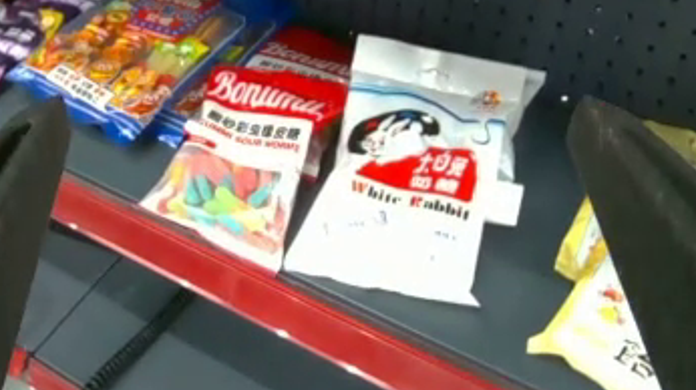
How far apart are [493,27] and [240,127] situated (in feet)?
0.842

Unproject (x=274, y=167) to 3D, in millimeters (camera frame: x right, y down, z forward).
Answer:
(-58, -22, 522)

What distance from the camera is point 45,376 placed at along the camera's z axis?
0.853 metres

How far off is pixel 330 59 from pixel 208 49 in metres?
0.121

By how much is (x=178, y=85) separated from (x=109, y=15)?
0.129 m

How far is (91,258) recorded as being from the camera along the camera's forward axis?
93.8 centimetres

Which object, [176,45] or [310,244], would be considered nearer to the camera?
[310,244]

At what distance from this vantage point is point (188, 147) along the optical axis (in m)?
0.543

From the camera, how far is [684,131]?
0.612 meters

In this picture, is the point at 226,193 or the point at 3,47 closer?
the point at 226,193

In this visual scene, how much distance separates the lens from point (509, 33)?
62.1cm

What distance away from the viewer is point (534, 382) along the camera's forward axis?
0.459m

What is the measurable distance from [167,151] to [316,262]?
0.572 ft

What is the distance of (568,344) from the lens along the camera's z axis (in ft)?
1.513

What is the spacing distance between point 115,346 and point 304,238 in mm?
488

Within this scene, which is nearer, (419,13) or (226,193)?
(226,193)

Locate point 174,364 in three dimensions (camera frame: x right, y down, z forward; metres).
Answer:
(-0.225, 0.220, 0.856)

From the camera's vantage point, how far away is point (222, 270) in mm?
508

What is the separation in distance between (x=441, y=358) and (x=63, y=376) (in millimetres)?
582

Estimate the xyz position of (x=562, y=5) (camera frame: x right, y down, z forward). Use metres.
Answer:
(0.183, -0.164, 0.583)

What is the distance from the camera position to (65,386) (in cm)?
84.1
